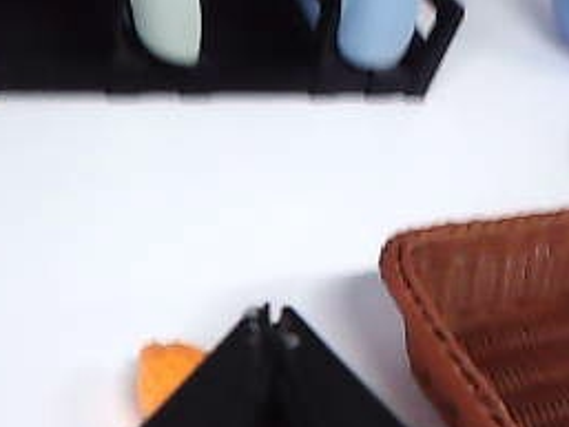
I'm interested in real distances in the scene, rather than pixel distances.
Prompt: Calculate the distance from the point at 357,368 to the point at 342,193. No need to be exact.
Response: Approx. 13 cm.

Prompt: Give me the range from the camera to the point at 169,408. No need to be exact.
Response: Approx. 10 cm.

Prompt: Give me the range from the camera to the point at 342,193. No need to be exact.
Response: Approx. 61 cm.

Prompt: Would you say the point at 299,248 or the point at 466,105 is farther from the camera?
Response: The point at 466,105.

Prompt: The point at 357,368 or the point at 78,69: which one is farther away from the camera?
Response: The point at 78,69.

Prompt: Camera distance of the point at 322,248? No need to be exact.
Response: Approx. 57 cm.

